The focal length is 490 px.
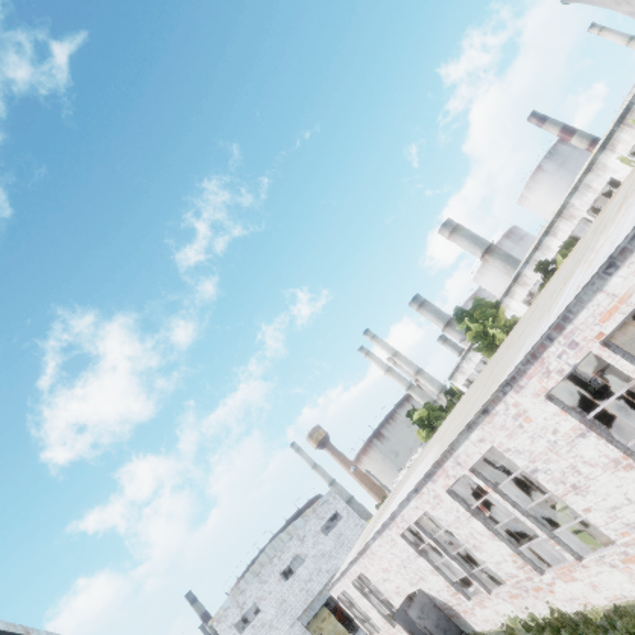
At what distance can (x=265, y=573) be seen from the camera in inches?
2048

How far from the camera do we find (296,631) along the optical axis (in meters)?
49.5

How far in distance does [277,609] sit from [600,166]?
165 feet

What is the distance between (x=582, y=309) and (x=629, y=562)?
667 centimetres

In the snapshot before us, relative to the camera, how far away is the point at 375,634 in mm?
32835

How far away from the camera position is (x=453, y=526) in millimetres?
16263

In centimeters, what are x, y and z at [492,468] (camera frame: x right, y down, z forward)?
(993, 871, 2956)

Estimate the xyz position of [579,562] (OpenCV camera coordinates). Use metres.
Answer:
(6.30, 5.98, 12.75)

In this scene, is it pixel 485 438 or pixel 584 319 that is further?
pixel 485 438

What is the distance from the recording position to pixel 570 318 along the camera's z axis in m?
8.79

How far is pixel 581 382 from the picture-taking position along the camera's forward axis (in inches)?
1005

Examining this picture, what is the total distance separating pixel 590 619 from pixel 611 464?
5.44m

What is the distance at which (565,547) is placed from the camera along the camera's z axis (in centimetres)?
1290

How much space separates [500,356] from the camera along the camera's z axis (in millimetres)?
15503

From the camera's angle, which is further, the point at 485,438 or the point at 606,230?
the point at 485,438

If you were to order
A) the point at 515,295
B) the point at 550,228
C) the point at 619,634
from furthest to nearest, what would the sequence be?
the point at 515,295
the point at 550,228
the point at 619,634

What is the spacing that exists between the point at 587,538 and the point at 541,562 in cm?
215

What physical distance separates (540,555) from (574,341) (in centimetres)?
863

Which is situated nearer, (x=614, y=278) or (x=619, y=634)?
(x=614, y=278)

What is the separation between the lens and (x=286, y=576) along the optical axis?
80.4 m

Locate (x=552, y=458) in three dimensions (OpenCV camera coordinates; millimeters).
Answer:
(5001, 3030, 11186)

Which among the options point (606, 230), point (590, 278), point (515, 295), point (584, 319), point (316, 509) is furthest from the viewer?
point (316, 509)

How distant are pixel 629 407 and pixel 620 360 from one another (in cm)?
1683
